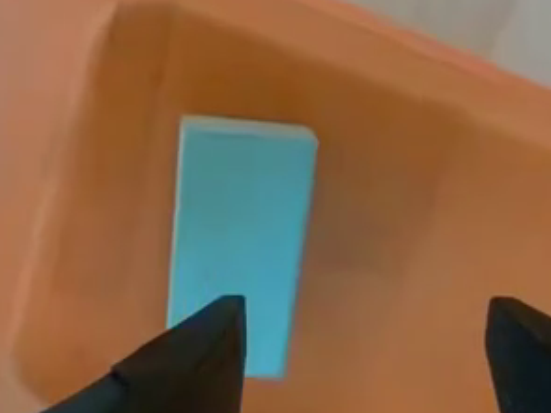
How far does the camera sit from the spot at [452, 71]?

The depth is 0.149 meters.

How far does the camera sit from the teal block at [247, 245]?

The depth is 0.138 meters.

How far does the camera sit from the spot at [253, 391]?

The depth is 0.173 meters.

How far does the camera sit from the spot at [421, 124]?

The depth is 0.152 meters.

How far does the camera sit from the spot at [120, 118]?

The depth is 0.144 meters.

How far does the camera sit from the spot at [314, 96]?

The depth is 0.147 meters.

